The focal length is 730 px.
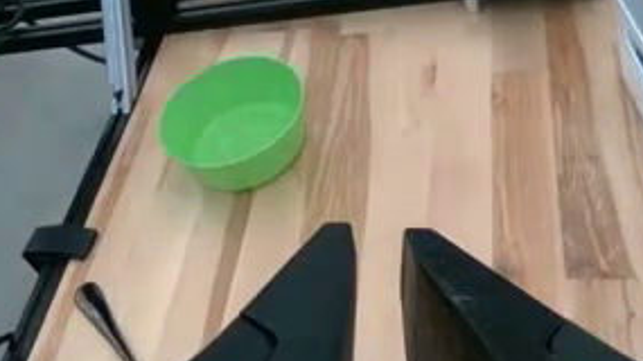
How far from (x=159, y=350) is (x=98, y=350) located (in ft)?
0.154

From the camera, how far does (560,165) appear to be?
20.03 inches

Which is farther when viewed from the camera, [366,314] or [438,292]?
[366,314]

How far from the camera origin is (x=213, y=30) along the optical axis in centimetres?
71.7

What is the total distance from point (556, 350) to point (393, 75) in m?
0.552

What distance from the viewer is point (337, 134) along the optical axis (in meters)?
0.583

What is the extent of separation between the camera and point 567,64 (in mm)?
567

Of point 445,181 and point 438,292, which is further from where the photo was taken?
point 445,181

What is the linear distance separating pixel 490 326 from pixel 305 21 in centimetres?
63.7

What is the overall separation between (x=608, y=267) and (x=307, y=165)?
0.229 m

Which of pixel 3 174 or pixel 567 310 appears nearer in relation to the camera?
pixel 567 310

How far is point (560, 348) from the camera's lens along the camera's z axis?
0.068m

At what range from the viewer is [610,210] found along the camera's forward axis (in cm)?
47.6

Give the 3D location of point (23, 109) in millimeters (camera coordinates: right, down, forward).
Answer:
(-895, -215, 2166)

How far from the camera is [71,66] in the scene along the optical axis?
7.400ft

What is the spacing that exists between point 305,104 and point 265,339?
0.549 meters

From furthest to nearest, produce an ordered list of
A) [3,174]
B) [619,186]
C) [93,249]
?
[3,174]
[93,249]
[619,186]

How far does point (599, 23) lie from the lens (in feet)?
1.918

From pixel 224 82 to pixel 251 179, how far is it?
99mm

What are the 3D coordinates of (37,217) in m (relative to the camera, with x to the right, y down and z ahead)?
(-0.721, 0.093, 1.847)

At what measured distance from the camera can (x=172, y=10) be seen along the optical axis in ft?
2.375

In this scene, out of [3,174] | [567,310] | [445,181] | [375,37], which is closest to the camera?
[567,310]

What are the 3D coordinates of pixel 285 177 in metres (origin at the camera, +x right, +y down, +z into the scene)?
(-0.028, -0.003, 0.567)
